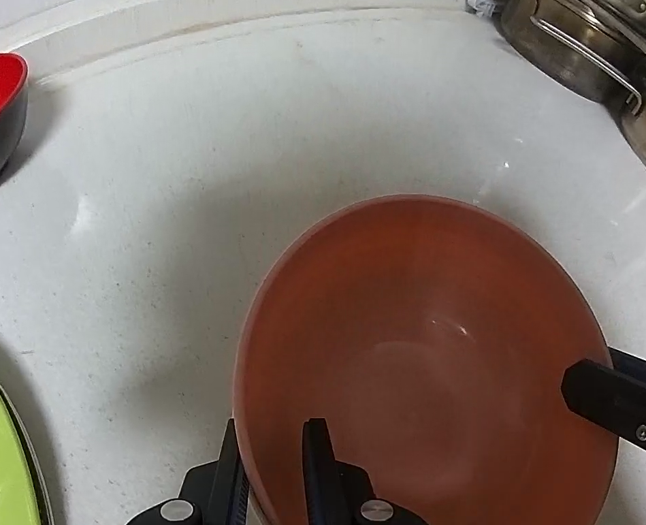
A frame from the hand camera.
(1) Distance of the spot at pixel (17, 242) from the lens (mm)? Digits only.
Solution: 200
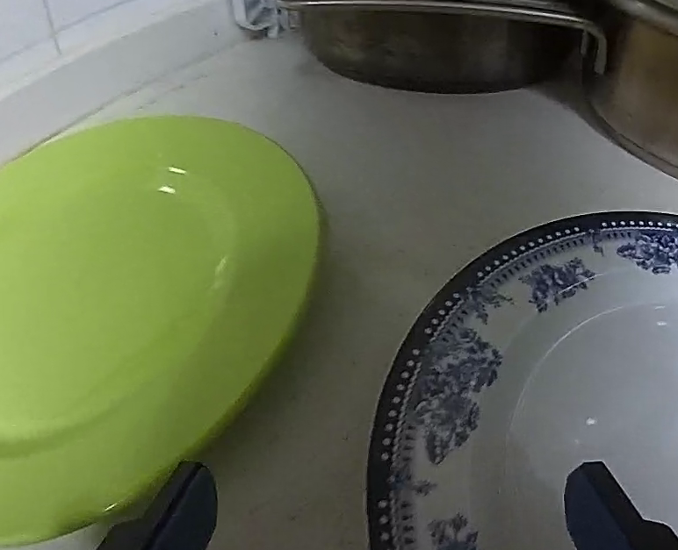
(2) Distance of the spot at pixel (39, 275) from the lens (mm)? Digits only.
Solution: 213
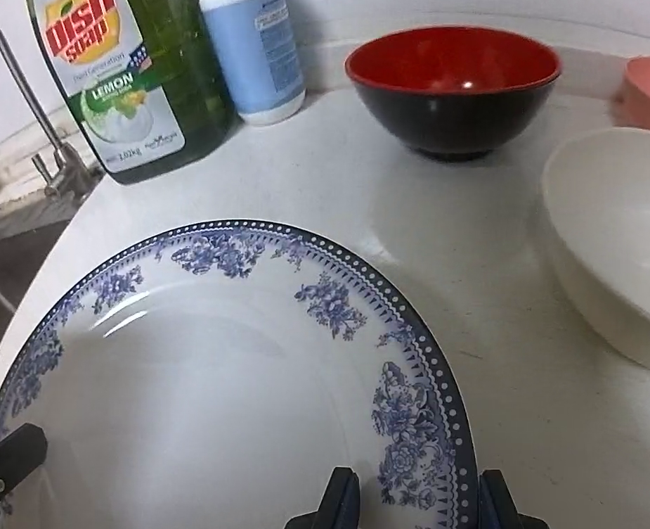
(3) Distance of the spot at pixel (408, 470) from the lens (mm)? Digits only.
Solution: 109
